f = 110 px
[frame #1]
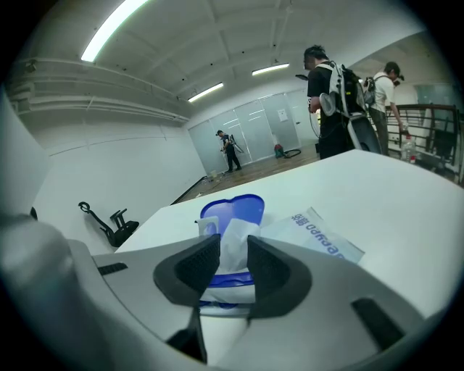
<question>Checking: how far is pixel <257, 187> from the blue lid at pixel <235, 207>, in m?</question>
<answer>About 0.17 meters.</answer>
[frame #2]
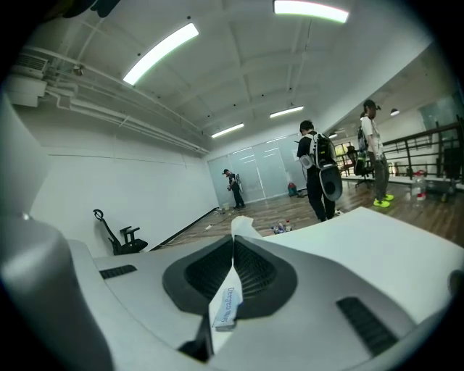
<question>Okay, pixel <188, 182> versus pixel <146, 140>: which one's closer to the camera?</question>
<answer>Looks like pixel <146, 140>.</answer>
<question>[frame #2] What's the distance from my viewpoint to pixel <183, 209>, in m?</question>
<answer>Close to 3.01 meters.</answer>
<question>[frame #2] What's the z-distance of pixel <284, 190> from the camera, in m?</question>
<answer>Approximately 4.08 meters.</answer>
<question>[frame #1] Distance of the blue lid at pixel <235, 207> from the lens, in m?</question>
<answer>0.18 meters, roughly.</answer>
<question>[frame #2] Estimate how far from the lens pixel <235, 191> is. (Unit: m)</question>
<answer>Somewhere near 4.06 meters.</answer>
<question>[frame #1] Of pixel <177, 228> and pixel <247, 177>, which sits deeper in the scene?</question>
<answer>Pixel <247, 177> is more distant.</answer>
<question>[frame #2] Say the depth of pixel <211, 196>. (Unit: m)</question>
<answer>The depth is 4.62 meters.</answer>
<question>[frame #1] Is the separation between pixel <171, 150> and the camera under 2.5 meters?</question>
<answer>Nope</answer>
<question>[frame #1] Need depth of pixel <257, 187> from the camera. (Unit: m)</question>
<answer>Roughly 0.33 meters.</answer>
